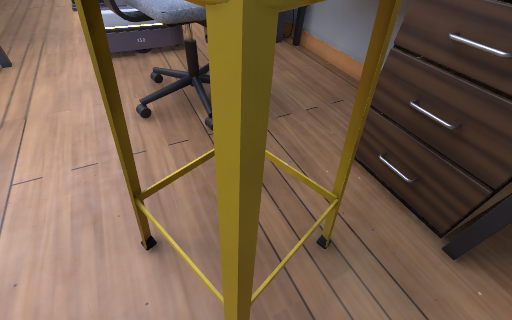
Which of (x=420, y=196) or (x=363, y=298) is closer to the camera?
(x=363, y=298)

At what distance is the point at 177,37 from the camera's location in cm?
157.8

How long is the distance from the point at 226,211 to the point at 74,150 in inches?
37.43

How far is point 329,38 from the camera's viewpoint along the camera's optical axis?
1.582m

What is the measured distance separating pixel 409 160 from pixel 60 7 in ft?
9.581

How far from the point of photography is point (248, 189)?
8.22 inches

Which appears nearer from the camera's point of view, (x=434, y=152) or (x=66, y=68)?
(x=434, y=152)

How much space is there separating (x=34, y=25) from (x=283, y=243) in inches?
93.64

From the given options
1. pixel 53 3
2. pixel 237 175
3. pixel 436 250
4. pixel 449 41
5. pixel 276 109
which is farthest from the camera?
pixel 53 3

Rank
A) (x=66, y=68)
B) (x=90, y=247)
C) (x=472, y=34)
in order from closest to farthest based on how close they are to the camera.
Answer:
(x=472, y=34) < (x=90, y=247) < (x=66, y=68)

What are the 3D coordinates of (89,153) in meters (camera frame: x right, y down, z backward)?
(-0.621, -0.024, -0.907)

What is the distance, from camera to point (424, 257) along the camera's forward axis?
2.279 feet

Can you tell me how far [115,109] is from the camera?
37.9 cm

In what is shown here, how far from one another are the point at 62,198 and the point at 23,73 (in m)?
1.007

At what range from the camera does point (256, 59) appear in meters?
0.145

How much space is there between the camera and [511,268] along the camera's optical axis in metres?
0.687

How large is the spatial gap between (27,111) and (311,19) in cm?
169.1

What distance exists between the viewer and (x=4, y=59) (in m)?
1.299

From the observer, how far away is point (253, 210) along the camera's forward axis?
230mm

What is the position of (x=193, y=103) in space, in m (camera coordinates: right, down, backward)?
(-0.305, -0.275, -1.186)

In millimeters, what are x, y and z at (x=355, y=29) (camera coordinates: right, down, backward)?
(569, -746, -1391)

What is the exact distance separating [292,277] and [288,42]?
172.3 centimetres

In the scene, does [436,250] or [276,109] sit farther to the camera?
[276,109]
